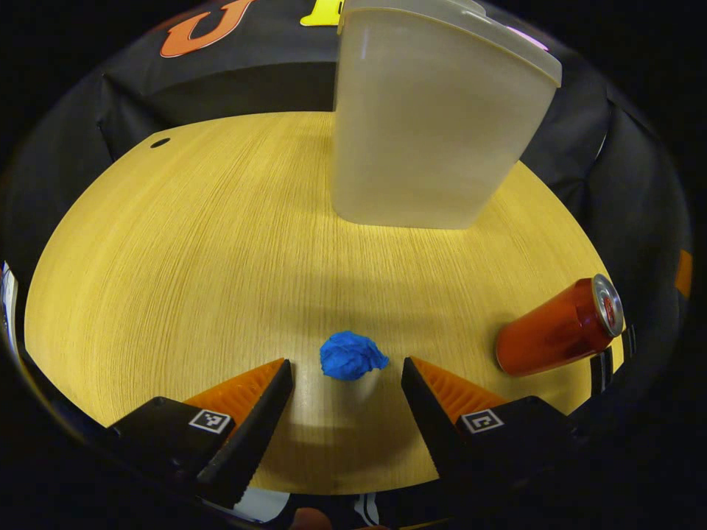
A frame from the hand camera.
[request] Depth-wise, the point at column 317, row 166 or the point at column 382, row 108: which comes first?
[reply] The point at column 382, row 108.
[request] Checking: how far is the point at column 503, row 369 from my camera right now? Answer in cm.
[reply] I'd estimate 15.0 cm.
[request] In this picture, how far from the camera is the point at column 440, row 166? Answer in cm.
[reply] About 16.5 cm from the camera.
